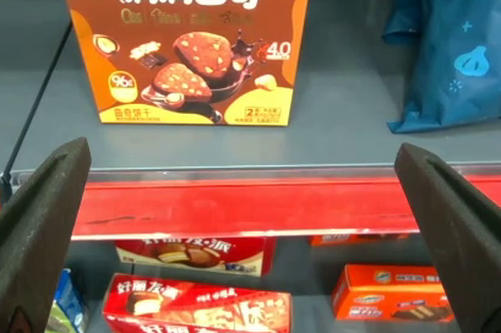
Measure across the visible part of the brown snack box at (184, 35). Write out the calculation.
Actual size ≈ 13.1 cm
Edges: (77, 35), (301, 35)
Size in the image = 301 − 77 = 224 px
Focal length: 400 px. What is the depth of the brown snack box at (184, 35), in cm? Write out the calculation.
Distance from the camera = focal length × actual size / size in the image = 400 × 13.1 / 224 = 23.4 cm
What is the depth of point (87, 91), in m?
0.322
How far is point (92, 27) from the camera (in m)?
0.231
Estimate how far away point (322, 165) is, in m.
0.262
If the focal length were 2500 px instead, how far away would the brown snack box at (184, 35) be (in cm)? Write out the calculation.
Distance from the camera = focal length × actual size / size in the image = 2500 × 13.1 / 224 = 146.2 cm
